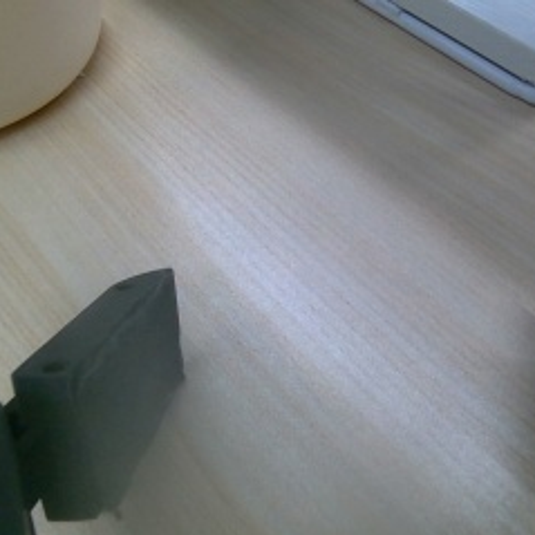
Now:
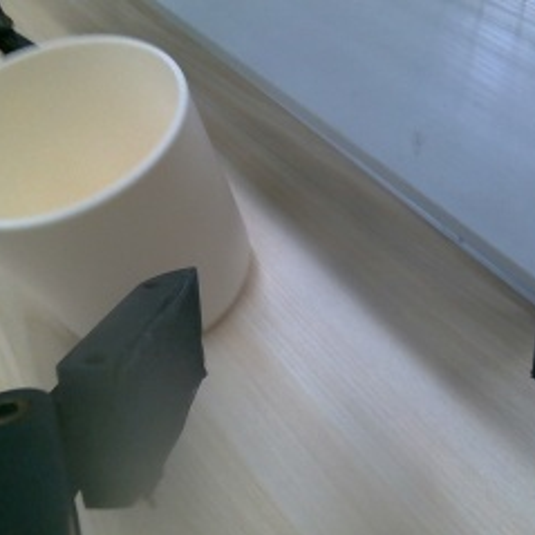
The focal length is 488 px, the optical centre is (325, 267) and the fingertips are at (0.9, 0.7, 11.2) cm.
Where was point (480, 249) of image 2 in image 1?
[430, 20]
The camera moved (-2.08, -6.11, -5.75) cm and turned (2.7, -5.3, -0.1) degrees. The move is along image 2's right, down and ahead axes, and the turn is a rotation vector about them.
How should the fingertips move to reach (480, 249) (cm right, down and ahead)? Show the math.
Match in image 1: (430, 20)
Lens distortion: small
Without the rotation = (430, 20) rotated by (-2.7, 5.3, 0.1) degrees = (476, 43)
Disparity in y = 43 − 249 = -206 px
Pixels from centre = 43 − 267 = -224 px
Depth = (focal length × move down − pixels from centre × move ahead) / disparity = (488 × (-6.11) − (-224) × (-5.75)) / (-206) = (-2981.68 − 1288) / (-206) = -4269.68 / (-206) = 20.7 cm
Right of the camera = (x − centre x) × depth / focal length = (480 − 325) × 20.7 / 488 = 6.6 cm
Down from the camera = (y − centre y) × depth / focal length = (249 − 267) × 20.7 / 488 = -0.8 cm
From the fingertips = (right, down, depth) − fingertips = (6.6, -0.8, 20.7) − (0.9, 0.7, 11.2) = (5.7, -1.5, 9.5) cm
Between the fingers? no
